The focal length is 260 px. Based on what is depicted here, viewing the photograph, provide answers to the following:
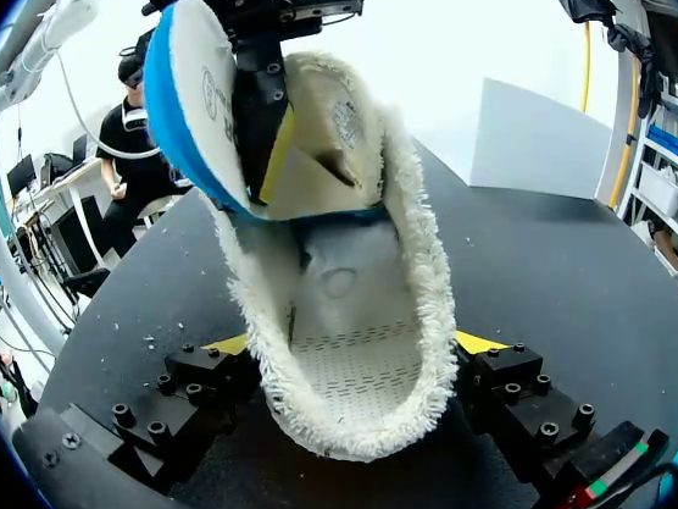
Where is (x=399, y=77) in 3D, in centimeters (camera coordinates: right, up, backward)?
(29.1, 89.4, -105.7)

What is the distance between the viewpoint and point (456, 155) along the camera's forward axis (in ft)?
1.020

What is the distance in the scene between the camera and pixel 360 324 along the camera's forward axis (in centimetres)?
12.0

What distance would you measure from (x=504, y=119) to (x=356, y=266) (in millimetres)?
261

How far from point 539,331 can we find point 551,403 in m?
0.096

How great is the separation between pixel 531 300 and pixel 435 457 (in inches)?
4.73

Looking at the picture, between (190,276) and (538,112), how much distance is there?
0.410 m

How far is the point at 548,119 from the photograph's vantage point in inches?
8.53

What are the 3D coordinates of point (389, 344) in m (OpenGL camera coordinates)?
(0.022, -0.041, -0.109)

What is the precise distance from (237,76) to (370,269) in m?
0.123

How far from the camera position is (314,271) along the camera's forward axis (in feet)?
0.496

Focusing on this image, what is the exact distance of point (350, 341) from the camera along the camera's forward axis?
0.370 ft

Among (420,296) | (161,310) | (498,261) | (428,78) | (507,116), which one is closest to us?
(420,296)

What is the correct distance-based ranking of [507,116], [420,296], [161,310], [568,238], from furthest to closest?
1. [507,116]
2. [568,238]
3. [161,310]
4. [420,296]

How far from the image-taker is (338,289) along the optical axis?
139mm

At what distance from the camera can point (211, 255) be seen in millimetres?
186

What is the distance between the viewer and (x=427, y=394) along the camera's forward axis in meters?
0.066

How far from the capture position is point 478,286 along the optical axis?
152 millimetres

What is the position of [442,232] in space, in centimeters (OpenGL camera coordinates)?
(8.6, 1.8, -20.4)

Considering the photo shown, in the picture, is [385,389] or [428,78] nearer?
[385,389]

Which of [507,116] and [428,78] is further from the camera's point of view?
[428,78]

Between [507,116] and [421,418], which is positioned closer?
[421,418]

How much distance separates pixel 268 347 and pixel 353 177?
0.077 metres
